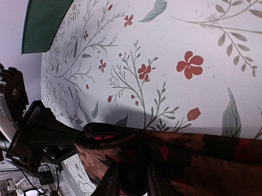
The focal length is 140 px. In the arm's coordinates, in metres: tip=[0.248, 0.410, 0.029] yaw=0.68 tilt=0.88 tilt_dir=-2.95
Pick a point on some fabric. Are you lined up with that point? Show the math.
Fabric: pixel (131, 168)
Where the gripper would land if lowered straight down: (133, 168)
Error right in the picture ≈ 0.005 m
Error up in the picture ≈ 0.004 m
Picture right, in the arm's axes = (cos(yaw), sin(yaw)) = (cos(0.68), sin(0.68)) = (0.778, 0.629)
Picture up, in the arm's axes = (-sin(yaw), cos(yaw)) = (-0.629, 0.778)
Move = error right · picture right + error up · picture up = 0.005 · (0.778, 0.629) + 0.004 · (-0.629, 0.778) = (0.001, 0.006) m
Target = tip + move = (0.248, 0.410) + (0.001, 0.006) = (0.249, 0.416) m
Length of the move = √(0.001² + 0.006²) = 0.006 m
Lined up (within 0.02 m)? 0.006 < 0.02, so yes
